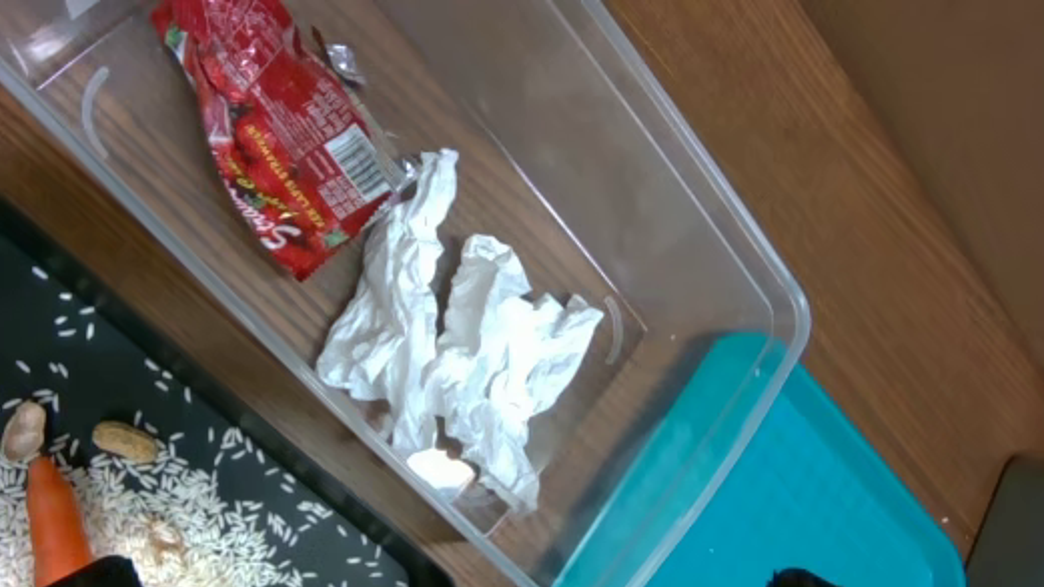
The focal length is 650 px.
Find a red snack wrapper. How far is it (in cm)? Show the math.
Pixel: (295, 153)
Opposite edges: (212, 150), (341, 86)
Size in the image = √((341 − 212)² + (150 − 86)²) = 144 px
Physical size ≈ 6.2 cm
Distance = focal length × physical size / size in the image = 650 × 6.2 / 144 = 28.0 cm
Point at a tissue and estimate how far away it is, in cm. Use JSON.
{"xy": [513, 343], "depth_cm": 32.2}
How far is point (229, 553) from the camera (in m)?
0.287
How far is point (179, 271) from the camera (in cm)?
28.5
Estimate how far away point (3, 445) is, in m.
0.253
